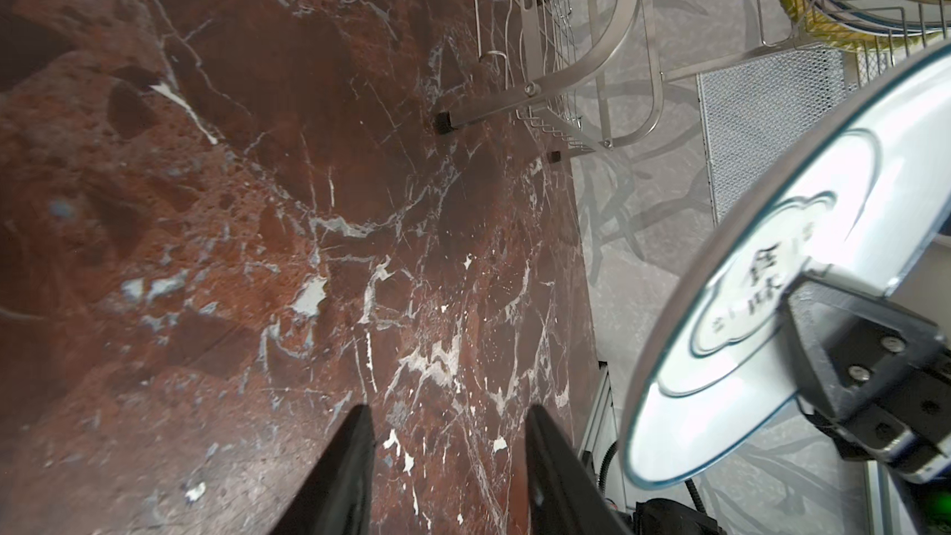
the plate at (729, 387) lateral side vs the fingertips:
Right.
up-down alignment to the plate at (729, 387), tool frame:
8.3 cm down.
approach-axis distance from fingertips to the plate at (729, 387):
7.9 cm.
